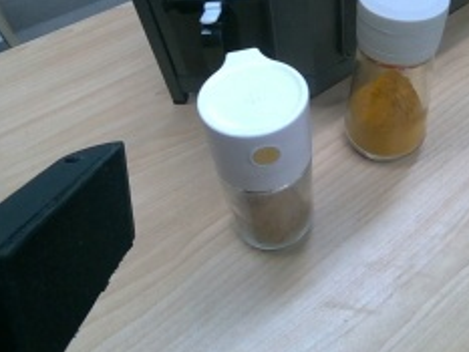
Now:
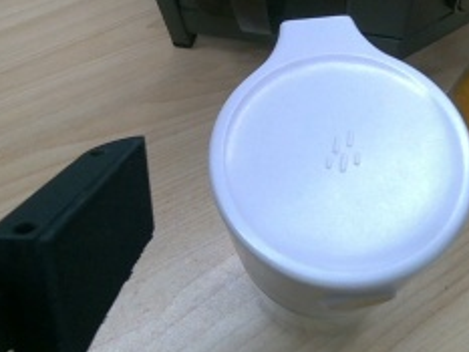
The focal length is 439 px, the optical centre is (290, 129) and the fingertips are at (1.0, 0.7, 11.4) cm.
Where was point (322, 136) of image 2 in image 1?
[245, 93]
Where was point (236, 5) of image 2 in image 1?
[209, 64]
